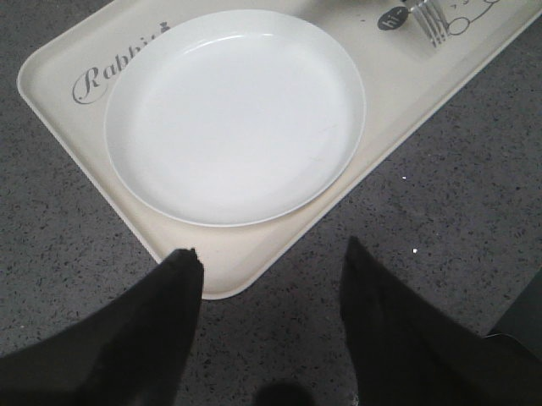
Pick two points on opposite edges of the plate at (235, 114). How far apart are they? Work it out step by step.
Real size ≈ 18.2 cm
Edges: (106, 144), (363, 92)
Size in pixels = sqrt((363 - 106)^2 + (144 - 92)^2) = 262 px
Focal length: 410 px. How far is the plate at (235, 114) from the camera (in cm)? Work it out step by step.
Depth = focal length * real size / size in pixels = 410 * 18.2 / 262 = 28.5 cm
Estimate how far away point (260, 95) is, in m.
0.32
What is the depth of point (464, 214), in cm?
26.6
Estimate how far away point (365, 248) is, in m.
0.26
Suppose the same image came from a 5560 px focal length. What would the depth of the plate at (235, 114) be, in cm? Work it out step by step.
Depth = focal length * real size / size in pixels = 5560 * 18.2 / 262 = 386.2 cm
